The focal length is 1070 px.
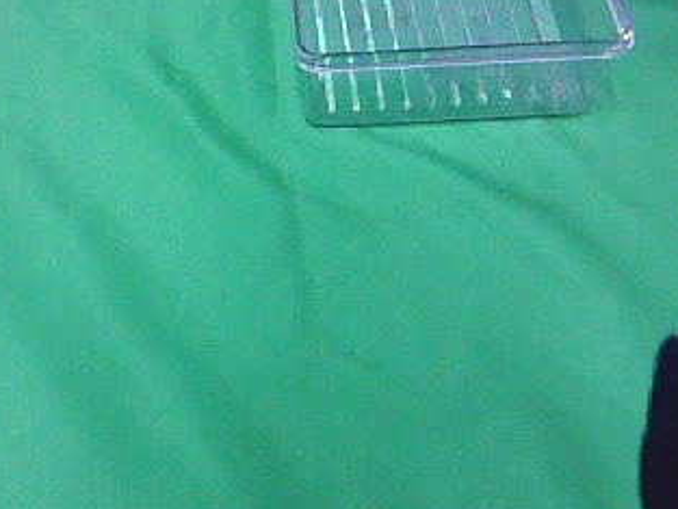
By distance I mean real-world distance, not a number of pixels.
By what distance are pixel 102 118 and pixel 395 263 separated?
0.461 feet

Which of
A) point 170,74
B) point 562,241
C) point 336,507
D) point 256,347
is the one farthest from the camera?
point 170,74

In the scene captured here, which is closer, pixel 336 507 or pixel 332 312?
pixel 336 507

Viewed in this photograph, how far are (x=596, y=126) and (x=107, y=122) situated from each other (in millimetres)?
208

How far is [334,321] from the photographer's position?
40.4 centimetres

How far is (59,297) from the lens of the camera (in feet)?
1.314

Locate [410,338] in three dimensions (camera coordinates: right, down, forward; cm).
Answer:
(2.6, 3.0, 40.2)

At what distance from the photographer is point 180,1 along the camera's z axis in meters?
0.492

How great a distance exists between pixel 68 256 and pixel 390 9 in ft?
0.636

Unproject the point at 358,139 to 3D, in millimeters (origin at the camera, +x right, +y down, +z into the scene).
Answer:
(8, -48, 452)

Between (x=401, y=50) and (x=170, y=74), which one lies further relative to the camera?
(x=170, y=74)

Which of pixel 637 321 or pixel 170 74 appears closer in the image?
pixel 637 321

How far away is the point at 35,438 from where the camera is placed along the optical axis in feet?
1.215

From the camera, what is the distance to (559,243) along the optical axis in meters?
0.431

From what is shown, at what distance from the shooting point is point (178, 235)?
0.419m

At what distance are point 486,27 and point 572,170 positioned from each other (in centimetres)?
8.6

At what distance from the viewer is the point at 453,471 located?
377 mm

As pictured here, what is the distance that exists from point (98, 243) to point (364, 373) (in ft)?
0.376

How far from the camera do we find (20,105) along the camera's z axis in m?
0.451

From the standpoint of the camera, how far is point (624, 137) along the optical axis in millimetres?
463

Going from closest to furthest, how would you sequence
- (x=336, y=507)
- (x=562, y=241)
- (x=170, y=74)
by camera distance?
(x=336, y=507) < (x=562, y=241) < (x=170, y=74)

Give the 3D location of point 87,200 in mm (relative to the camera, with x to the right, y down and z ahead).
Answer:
(-102, -21, 426)
